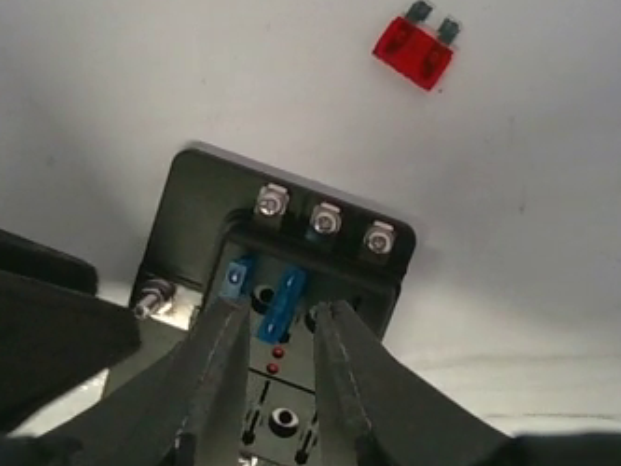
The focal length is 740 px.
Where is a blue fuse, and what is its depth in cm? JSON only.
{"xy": [282, 306], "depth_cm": 19.0}
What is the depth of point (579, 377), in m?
0.203
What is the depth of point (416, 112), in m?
0.197
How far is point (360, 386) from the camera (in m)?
0.095
